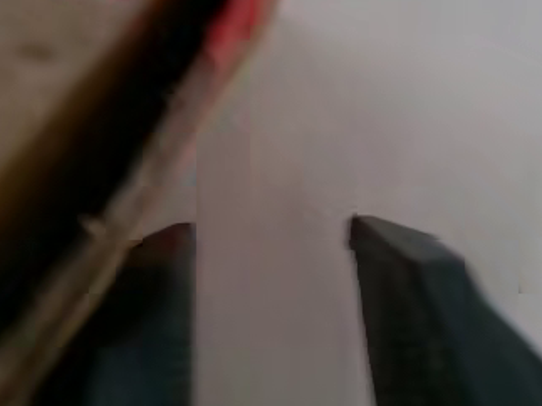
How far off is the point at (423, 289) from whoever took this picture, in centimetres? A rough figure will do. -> 7cm
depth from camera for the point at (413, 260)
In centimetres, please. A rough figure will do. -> 8cm
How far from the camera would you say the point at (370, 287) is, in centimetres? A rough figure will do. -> 9cm
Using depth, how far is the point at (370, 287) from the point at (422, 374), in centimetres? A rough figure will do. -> 2cm
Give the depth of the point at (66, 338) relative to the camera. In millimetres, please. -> 64mm
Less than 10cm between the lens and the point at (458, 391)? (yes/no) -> yes
